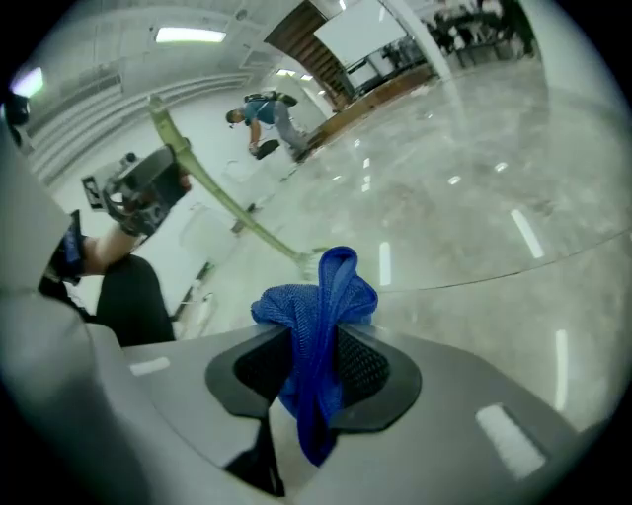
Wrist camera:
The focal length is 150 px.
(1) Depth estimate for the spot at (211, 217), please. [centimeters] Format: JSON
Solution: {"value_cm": 110.2}
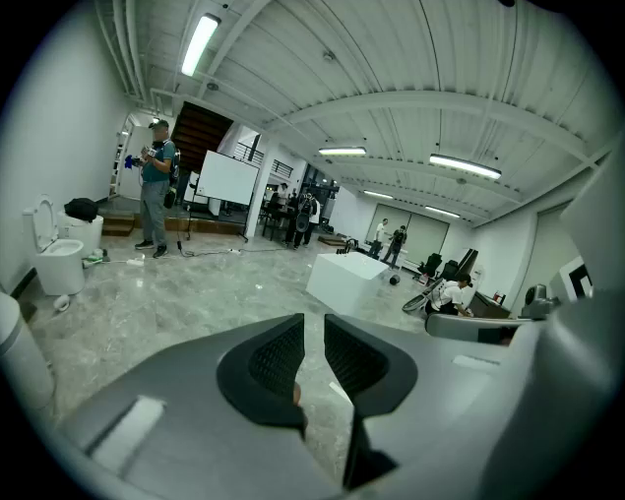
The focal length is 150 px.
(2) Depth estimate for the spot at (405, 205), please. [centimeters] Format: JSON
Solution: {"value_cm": 546.4}
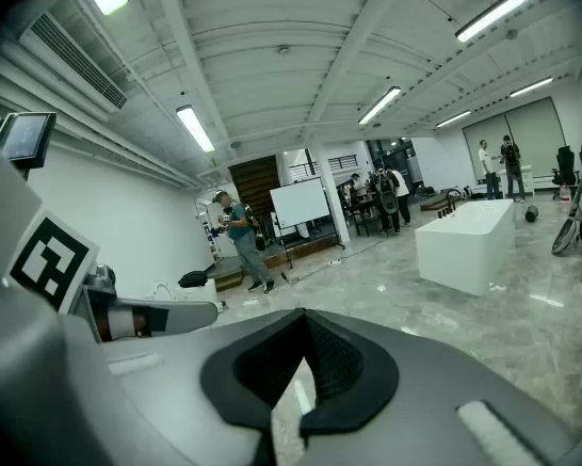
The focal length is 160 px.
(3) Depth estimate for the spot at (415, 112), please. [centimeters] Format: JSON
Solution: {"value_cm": 290.0}
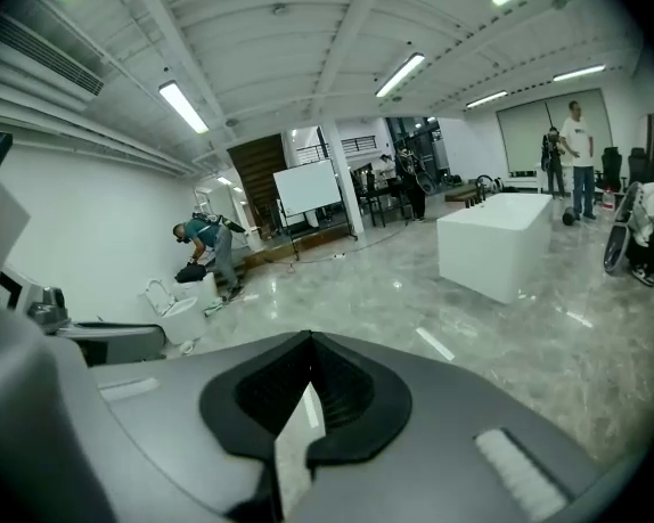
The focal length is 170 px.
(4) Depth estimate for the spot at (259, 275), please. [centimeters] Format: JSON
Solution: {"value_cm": 295.0}
